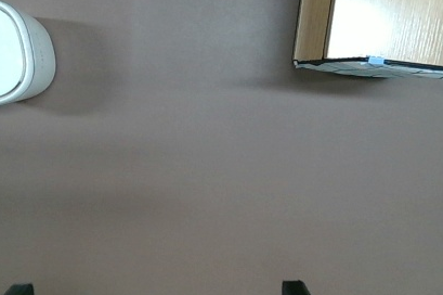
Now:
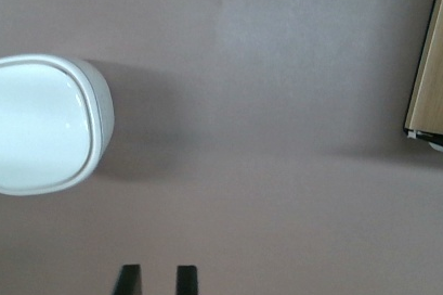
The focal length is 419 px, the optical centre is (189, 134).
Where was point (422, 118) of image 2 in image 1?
[304, 50]
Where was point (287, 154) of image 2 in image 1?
[199, 88]
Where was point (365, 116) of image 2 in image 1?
[261, 53]
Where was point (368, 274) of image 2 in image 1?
[278, 190]
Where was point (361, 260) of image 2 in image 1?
[270, 178]
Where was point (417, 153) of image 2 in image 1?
[308, 83]
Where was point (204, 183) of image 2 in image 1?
[133, 115]
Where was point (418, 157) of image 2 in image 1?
[309, 86]
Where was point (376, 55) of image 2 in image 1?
[264, 2]
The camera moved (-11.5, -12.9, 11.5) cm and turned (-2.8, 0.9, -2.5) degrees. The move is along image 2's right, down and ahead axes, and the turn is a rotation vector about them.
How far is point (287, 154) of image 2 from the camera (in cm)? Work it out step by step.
Same point in image 1: (199, 88)
Lens distortion: small
With the camera's turn undone = (199, 88) rotated by (2.8, -0.9, 2.5) degrees = (195, 68)
Parallax in x = 195 - 287 = -92 px
Pixels from centre = 195 - 189 = 6 px
Depth = (focal length * move right - pixels from centre * move ahead) / parallax = (419 * (-11.5) - 6 * 11.5) / (-92) = (-4818.5 - 69) / (-92) = -4887.5 / (-92) = 53.1 cm
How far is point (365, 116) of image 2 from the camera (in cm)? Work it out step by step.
Same point in image 1: (261, 53)
Lens distortion: small
With the camera's turn undone = (261, 53) rotated by (2.8, -0.9, 2.5) degrees = (259, 35)
Parallax in x = 259 - 365 = -106 px
Pixels from centre = 259 - 189 = 70 px
Depth = (focal length * move right - pixels from centre * move ahead) / parallax = (419 * (-11.5) - 70 * 11.5) / (-106) = (-4818.5 - 805) / (-106) = -5623.5 / (-106) = 53.1 cm
